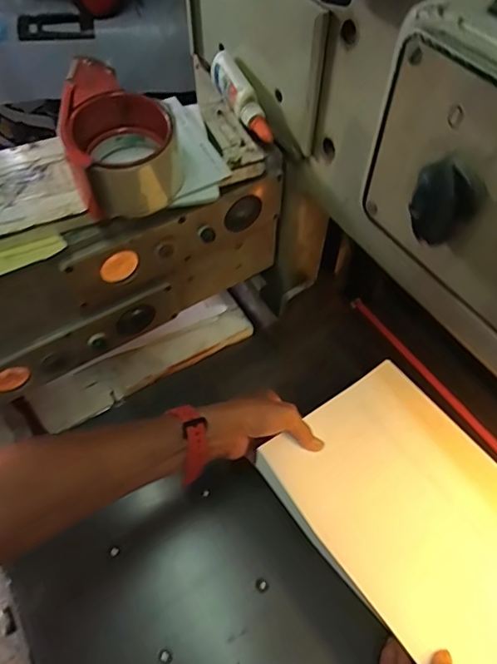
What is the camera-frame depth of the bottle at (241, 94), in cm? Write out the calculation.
Edge pixels: (213, 57), (272, 142)
Actual span across the view ≈ 9.8 cm
Apparent span = √((272 - 213)² + (142 - 57)²) = 103 px
Focal length ≈ 490 px
Depth = focal length × actual span / apparent span = 490 × 9.8 / 103 = 46.6 cm
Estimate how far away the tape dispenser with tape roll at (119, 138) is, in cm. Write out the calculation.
Edge pixels: (92, 58), (147, 216)
Actual span across the view ≈ 13.9 cm
Apparent span = √((147 - 92)² + (216 - 58)²) = 167 px
Depth = focal length × actual span / apparent span = 490 × 13.9 / 167 = 40.8 cm
